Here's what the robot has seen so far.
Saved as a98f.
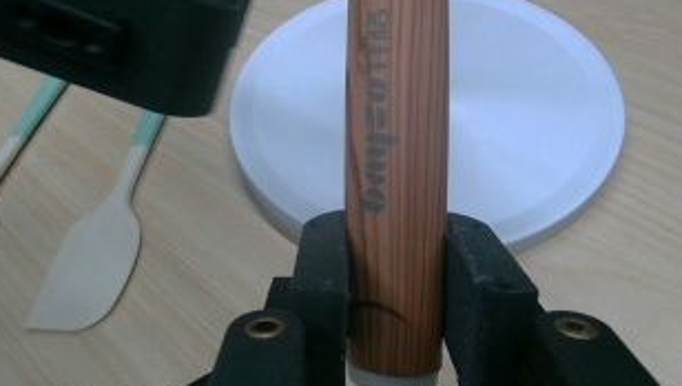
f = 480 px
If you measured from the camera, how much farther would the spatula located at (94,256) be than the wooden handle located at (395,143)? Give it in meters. About 0.149 metres.
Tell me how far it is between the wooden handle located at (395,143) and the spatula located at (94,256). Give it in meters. About 0.200 metres.
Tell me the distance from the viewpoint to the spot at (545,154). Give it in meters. About 0.231 metres.
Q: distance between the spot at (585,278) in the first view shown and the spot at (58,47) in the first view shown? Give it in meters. About 0.203 metres.
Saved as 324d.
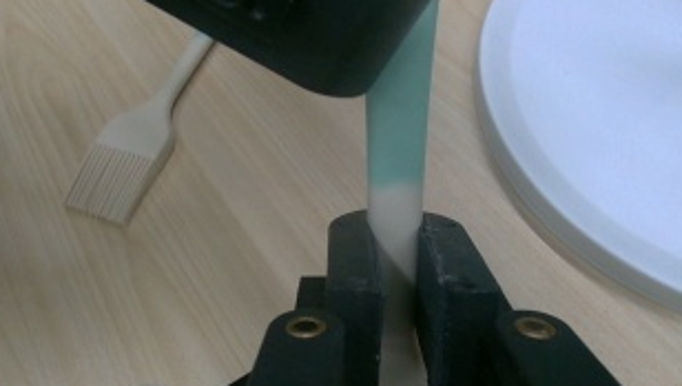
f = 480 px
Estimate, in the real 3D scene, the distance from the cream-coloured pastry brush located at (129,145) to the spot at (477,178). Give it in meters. About 0.143 metres.
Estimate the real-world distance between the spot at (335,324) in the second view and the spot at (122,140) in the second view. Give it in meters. About 0.169 metres.
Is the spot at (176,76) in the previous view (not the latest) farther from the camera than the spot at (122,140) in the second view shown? No.
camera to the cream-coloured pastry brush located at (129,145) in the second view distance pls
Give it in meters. About 0.203 metres.
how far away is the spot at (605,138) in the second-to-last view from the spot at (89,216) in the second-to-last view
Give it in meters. About 0.260 metres.
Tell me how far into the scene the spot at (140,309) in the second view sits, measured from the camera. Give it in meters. About 0.174 metres.
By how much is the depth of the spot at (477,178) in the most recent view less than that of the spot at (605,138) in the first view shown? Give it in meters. 0.046 metres.
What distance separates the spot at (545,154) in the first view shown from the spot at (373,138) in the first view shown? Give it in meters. About 0.175 metres.
